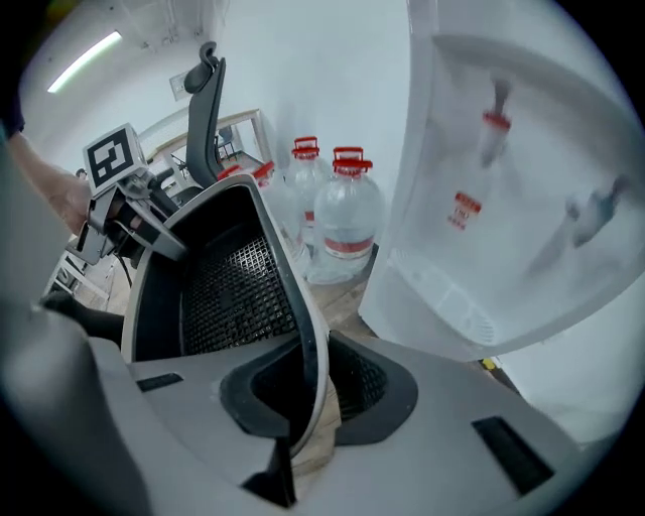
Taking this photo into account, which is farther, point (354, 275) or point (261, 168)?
point (354, 275)

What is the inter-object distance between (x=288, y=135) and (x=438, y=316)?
4.150 feet

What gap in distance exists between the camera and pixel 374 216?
502 millimetres

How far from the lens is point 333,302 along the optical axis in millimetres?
672

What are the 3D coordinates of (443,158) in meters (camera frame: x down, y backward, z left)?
(-0.112, -0.127, -0.138)

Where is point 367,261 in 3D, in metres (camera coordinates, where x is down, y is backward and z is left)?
(0.021, -0.707, -0.214)

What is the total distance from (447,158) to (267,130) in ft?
5.37

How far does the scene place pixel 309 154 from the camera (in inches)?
20.78

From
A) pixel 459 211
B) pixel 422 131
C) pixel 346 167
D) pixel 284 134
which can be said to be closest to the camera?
pixel 422 131

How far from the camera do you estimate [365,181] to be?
43.7 cm

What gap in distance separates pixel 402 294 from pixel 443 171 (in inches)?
9.48

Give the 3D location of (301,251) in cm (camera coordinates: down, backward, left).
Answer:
(-2.5, -66.7, 9.1)

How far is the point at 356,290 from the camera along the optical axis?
694 millimetres

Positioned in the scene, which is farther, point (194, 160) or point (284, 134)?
point (284, 134)

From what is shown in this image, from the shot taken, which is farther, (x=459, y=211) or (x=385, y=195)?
(x=385, y=195)

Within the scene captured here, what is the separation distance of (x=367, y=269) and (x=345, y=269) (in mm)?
153

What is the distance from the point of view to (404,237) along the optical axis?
0.24m

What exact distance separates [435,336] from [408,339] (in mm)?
119

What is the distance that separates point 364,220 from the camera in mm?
490

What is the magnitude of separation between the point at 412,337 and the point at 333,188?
1.589 feet

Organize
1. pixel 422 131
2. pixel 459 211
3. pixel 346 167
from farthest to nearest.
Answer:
pixel 346 167
pixel 459 211
pixel 422 131

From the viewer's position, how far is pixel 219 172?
50.3 cm

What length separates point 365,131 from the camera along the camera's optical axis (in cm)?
44.6
